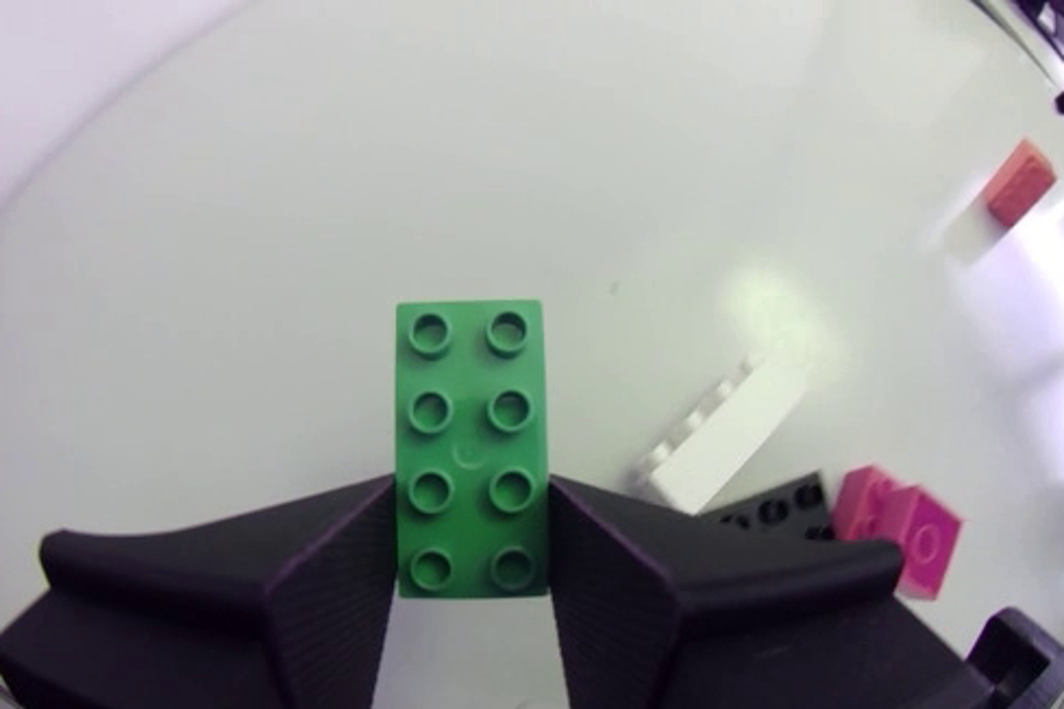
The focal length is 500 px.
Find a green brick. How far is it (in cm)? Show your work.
Pixel: (471, 344)
Opposite edges: (472, 303), (472, 596)
Size in the image = 596 - 303 = 293 px
Actual size ≈ 6.0 cm
Distance = focal length · actual size / size in the image = 500 · 6.0 / 293 = 10.2 cm
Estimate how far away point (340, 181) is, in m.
0.235
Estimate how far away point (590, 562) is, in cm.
7.0
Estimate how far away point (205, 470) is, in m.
0.189
